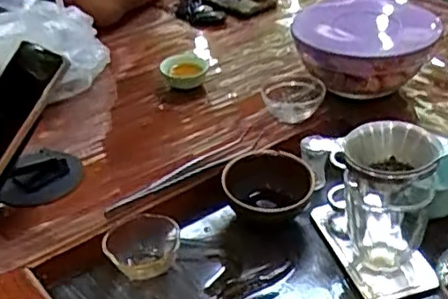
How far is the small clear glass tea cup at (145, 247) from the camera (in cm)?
58.5
